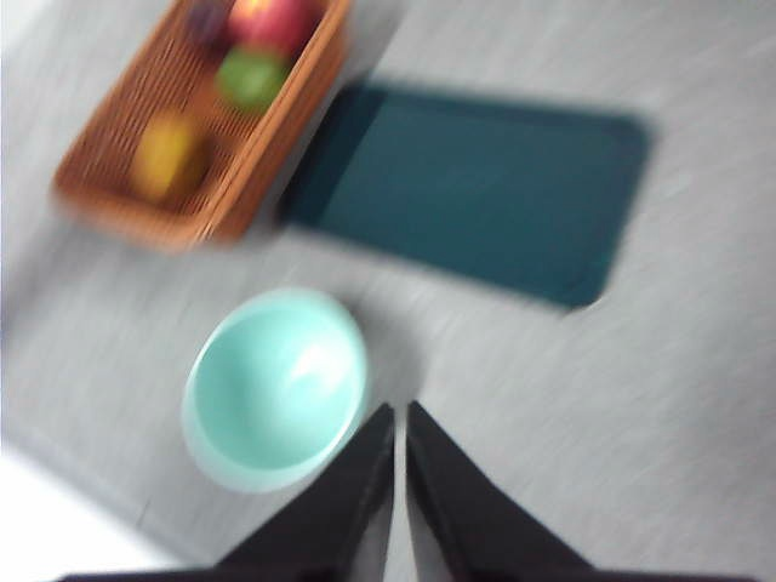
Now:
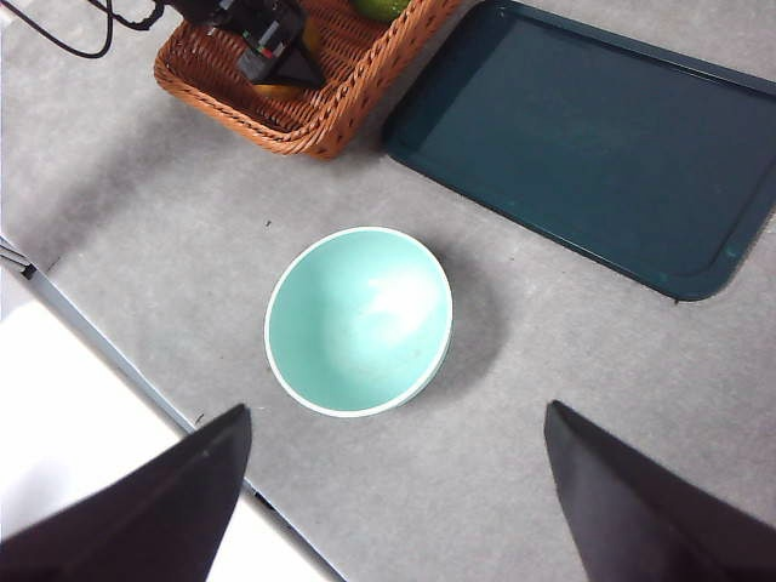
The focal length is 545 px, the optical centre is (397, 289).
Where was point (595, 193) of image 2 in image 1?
[480, 228]
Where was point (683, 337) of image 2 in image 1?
[577, 345]
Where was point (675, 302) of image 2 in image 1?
[566, 313]
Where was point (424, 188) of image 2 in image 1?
[329, 250]
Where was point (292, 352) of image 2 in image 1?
[216, 430]
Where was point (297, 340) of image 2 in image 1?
[221, 417]
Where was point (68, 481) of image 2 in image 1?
out of view
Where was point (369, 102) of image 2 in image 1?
[264, 181]
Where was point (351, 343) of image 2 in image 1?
[279, 411]
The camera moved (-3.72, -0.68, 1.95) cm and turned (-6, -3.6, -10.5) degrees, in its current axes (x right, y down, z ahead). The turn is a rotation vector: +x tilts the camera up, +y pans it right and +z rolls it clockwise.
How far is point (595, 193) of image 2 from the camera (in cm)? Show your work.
Same point in image 1: (480, 228)
Lens distortion: small
With the camera's turn undone = (480, 228) rotated by (6, 3.6, 10.5) degrees = (532, 188)
Disparity in x = 532 - 595 = -63 px
Pixels from centre = 532 - 397 = 135 px
Depth = (focal length × move right - pixels from centre × move ahead) / disparity = (545 × (-3.72) - 135 × 1.95) / (-63) = (-2027.4 - 263.25) / (-63) = -2290.65 / (-63) = 36.4 cm
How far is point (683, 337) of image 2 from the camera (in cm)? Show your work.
Same point in image 1: (577, 345)
Lens distortion: small
With the camera's turn undone = (577, 345) rotated by (6, 3.6, 10.5) degrees = (606, 324)
Disparity in x = 606 - 683 = -77 px
Pixels from centre = 606 - 397 = 209 px
Depth = (focal length × move right - pixels from centre × move ahead) / disparity = (545 × (-3.72) - 209 × 1.95) / (-77) = (-2027.4 - 407.55) / (-77) = -2434.95 / (-77) = 31.6 cm
